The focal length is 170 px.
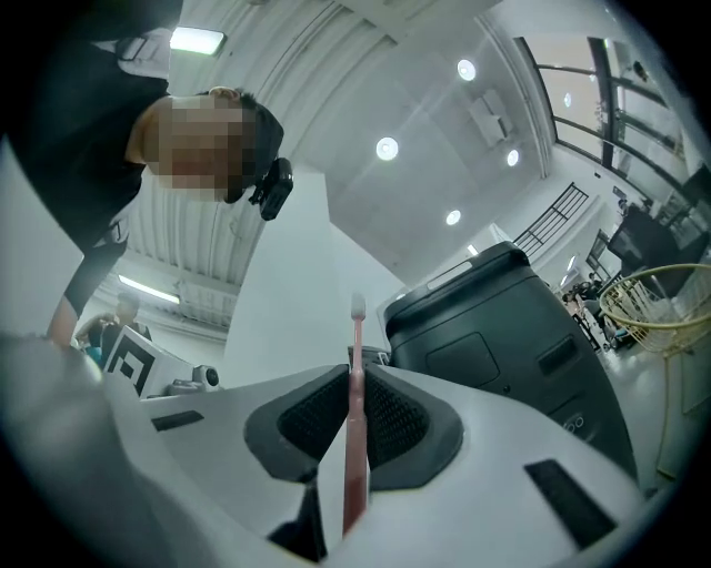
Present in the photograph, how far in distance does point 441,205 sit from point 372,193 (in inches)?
86.23

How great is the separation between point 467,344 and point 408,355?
0.165 m

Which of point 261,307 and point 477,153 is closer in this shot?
point 261,307

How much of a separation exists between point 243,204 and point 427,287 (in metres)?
1.951

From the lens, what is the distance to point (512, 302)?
1.077 feet

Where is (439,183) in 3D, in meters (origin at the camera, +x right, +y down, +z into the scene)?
(2.242, -2.706, 3.896)

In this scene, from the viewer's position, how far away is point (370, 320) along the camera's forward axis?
2.018 meters

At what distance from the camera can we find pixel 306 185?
2.791ft

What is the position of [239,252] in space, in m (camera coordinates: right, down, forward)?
(-1.520, -0.402, 1.909)

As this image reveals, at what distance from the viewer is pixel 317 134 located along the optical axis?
1.048 m

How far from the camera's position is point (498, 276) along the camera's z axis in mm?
377

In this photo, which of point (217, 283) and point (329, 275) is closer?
point (329, 275)

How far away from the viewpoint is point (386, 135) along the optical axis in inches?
112.94

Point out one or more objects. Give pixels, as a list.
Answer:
- pink toothbrush [356, 438]

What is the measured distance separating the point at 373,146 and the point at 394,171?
77.3 cm

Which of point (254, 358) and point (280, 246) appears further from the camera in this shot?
point (280, 246)

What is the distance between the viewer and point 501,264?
14.57 inches

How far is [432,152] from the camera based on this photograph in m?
3.266
